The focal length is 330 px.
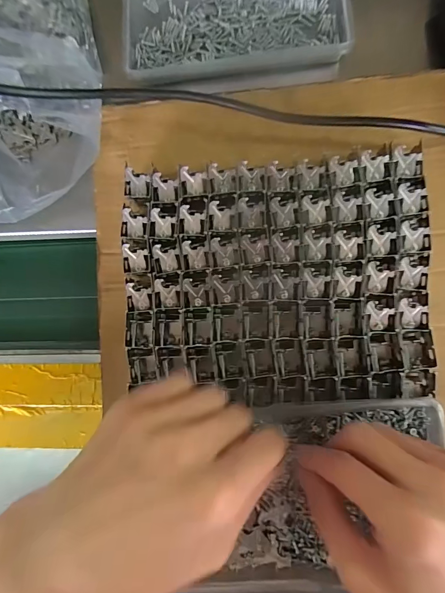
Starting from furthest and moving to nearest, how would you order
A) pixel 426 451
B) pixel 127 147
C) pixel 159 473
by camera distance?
pixel 127 147 > pixel 426 451 > pixel 159 473

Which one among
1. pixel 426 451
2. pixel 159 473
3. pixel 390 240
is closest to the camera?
pixel 159 473

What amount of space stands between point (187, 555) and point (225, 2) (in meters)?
0.439

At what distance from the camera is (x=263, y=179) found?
26.4 cm

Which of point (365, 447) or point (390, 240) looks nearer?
point (365, 447)

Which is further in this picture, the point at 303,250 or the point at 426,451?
the point at 303,250

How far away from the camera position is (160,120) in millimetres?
307

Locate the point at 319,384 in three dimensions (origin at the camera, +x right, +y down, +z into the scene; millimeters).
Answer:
(77, 70, 265)

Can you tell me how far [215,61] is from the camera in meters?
0.319

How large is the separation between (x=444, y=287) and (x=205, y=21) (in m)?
0.333

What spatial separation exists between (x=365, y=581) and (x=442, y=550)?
44 mm

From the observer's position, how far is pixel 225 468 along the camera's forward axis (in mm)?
144

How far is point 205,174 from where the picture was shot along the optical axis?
267mm

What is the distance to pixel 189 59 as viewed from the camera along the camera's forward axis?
32.1 cm

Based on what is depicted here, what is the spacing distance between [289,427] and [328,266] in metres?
0.124

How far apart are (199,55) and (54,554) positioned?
390mm

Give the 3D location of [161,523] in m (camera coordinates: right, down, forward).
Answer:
(-0.024, 0.091, 0.133)

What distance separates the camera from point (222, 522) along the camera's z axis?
0.136m

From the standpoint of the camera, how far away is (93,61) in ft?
1.086

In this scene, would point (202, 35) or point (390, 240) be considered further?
point (202, 35)

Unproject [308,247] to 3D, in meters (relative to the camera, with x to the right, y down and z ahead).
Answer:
(0.067, -0.038, 0.258)

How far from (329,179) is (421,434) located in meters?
0.195

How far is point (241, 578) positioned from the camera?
0.735ft
